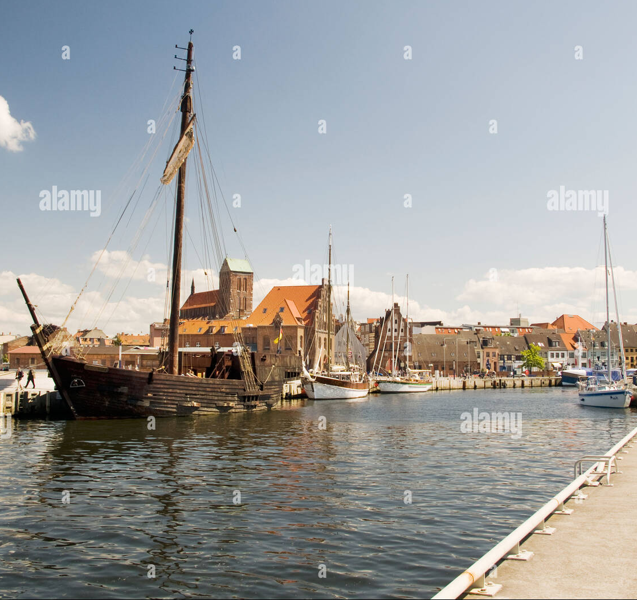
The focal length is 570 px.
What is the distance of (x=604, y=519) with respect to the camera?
10210mm

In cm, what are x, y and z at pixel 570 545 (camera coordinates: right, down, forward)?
(387, 378, 875)

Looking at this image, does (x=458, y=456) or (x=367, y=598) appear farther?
(x=458, y=456)

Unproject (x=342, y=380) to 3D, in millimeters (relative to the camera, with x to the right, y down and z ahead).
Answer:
(3127, 10672, 75561)

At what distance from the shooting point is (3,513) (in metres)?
15.4

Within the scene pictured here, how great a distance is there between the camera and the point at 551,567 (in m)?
7.76

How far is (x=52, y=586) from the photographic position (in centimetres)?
1043

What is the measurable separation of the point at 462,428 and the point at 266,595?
3160 cm

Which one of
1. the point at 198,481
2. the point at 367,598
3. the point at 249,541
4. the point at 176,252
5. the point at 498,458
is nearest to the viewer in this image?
the point at 367,598

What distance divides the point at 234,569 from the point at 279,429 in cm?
2579

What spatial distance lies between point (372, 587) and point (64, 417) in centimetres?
3782

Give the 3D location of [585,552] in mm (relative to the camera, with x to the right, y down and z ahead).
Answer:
(3925, 3724, 8353)

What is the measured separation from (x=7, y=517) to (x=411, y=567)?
10.7 metres

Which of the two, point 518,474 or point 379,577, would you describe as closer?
point 379,577

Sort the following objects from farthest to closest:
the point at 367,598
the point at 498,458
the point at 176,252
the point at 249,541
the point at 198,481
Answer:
the point at 176,252 → the point at 498,458 → the point at 198,481 → the point at 249,541 → the point at 367,598

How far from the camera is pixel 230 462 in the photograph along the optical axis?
23.4 meters

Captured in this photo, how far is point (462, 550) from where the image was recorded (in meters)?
12.1

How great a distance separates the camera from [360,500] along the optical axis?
17.1 m

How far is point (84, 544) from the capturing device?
12794mm

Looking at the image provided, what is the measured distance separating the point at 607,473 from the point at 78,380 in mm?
33287

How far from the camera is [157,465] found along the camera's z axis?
887 inches

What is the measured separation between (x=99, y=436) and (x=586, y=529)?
1096 inches

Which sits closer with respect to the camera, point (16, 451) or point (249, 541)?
point (249, 541)
